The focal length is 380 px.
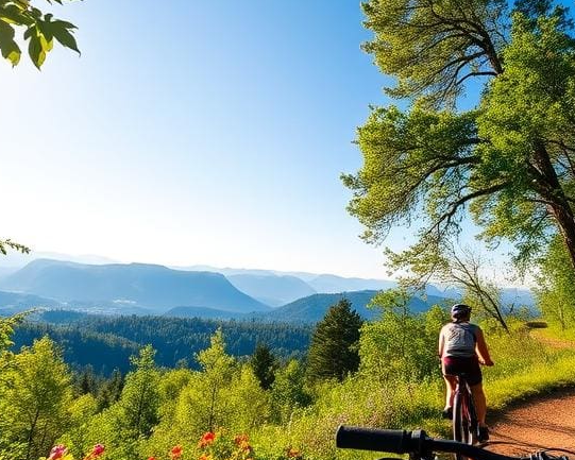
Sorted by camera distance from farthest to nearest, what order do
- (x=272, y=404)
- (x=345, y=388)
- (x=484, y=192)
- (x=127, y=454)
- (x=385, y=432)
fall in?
1. (x=272, y=404)
2. (x=127, y=454)
3. (x=484, y=192)
4. (x=345, y=388)
5. (x=385, y=432)

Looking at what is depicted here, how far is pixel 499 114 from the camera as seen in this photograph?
1220cm

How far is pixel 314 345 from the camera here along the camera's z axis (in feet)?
151

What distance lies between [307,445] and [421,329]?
1867cm

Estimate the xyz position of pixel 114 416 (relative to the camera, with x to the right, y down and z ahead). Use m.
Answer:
(-15.77, 17.98, 37.90)

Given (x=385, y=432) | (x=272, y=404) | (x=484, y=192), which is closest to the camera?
(x=385, y=432)

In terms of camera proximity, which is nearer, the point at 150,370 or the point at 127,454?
the point at 127,454

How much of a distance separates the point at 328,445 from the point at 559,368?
784 cm

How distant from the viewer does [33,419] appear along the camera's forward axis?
962 inches

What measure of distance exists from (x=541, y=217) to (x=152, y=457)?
57.2 ft

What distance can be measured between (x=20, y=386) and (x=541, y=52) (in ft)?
89.0

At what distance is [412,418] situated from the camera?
7389mm

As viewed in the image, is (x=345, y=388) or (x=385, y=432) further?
(x=345, y=388)

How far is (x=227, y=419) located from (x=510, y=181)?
2823 cm

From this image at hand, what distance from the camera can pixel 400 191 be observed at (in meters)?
15.3

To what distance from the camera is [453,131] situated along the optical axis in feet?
46.3

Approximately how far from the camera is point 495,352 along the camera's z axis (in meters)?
12.9

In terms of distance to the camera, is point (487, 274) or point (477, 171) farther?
point (487, 274)

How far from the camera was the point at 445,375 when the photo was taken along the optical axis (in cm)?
576

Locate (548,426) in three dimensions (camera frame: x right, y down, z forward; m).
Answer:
(5.28, 3.96, 6.65)

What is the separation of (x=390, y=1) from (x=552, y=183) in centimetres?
1001

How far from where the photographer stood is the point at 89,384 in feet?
242

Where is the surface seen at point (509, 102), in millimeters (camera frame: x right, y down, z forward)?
(7663, -4289, 12148)
